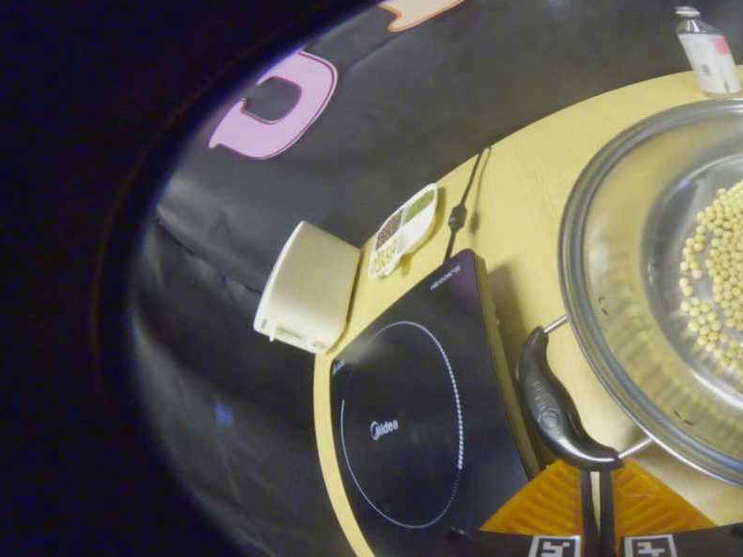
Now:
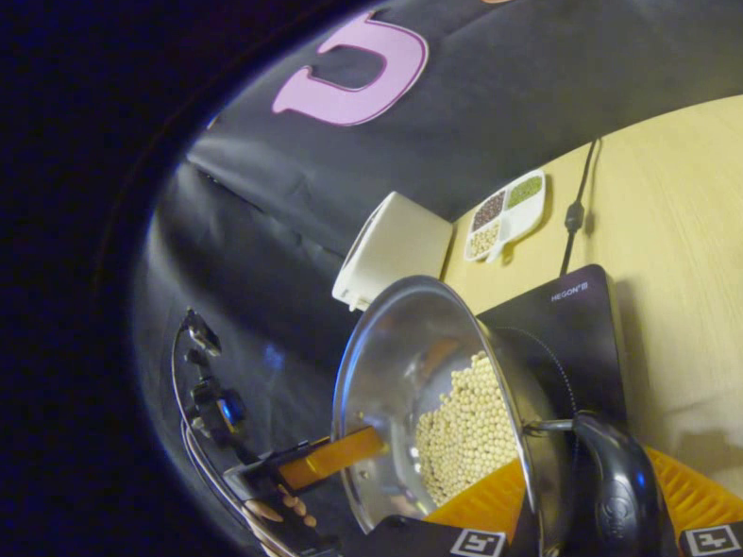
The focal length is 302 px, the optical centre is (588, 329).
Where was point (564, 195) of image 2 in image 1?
[452, 202]
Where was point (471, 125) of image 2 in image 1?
[371, 147]
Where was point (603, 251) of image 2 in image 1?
[485, 245]
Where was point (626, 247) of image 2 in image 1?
[504, 238]
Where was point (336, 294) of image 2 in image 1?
[257, 325]
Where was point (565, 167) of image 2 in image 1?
[456, 177]
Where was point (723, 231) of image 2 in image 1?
hidden
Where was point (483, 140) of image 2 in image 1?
[382, 160]
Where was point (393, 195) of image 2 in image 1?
[302, 224]
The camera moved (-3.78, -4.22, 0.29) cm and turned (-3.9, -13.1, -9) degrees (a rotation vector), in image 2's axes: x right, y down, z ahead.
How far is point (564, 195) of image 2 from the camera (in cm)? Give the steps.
In image 1: (452, 202)
Lens distortion: too large to triangulate
Depth ≈ 37.6 cm
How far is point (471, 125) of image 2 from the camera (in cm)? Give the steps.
In image 1: (371, 147)
Lens distortion: too large to triangulate
Depth ≈ 32.9 cm
